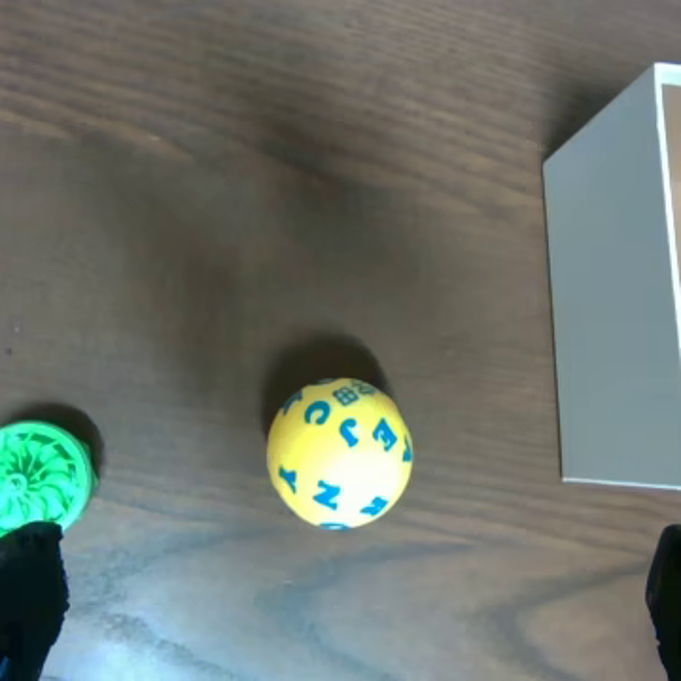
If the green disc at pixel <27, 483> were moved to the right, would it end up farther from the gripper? no
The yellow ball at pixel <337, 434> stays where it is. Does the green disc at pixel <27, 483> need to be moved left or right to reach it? right
